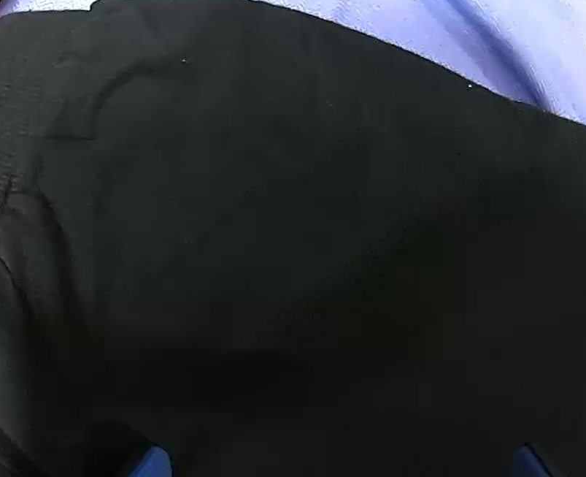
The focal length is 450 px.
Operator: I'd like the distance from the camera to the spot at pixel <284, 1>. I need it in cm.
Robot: 18.4 cm.
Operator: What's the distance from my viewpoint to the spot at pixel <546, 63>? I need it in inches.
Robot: 8.2 in.
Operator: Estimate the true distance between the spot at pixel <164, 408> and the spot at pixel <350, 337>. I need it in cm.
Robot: 5.7 cm.
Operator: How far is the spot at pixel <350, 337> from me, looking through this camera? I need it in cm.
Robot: 12.8 cm.
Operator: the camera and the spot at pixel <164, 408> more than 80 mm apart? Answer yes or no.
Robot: Yes.
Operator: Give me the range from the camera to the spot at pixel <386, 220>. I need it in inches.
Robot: 5.5 in.
